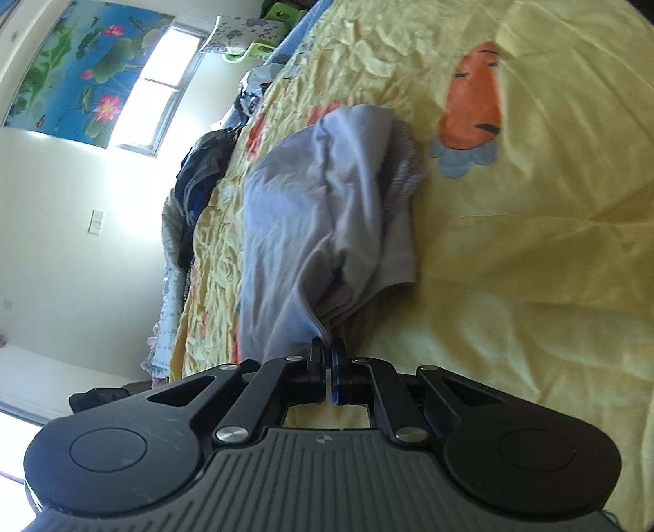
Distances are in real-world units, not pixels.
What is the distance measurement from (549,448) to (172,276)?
1.347 meters

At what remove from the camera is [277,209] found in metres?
0.258

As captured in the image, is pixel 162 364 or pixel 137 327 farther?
pixel 137 327

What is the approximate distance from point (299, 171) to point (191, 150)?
2.403ft

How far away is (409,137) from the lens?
0.579 feet

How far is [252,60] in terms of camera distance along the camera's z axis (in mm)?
1920

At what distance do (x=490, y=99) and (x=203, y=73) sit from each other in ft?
8.073

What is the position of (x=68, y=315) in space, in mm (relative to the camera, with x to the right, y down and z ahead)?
(-1983, 321, 1736)

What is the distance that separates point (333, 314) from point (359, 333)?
4.0 cm

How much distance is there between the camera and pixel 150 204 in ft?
6.340

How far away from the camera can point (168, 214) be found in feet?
3.930

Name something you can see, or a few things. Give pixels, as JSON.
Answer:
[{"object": "window", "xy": [163, 85]}, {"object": "flower painting", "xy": [77, 69]}]

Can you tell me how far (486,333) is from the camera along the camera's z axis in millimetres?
115

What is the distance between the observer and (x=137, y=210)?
74.72 inches

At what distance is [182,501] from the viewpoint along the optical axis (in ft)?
0.114

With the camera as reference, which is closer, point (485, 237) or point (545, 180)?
point (545, 180)

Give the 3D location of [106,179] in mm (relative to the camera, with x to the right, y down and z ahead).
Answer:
(-1574, -689, 1721)

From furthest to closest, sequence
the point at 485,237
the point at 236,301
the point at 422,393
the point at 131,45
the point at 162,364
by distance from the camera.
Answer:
the point at 131,45, the point at 162,364, the point at 236,301, the point at 485,237, the point at 422,393
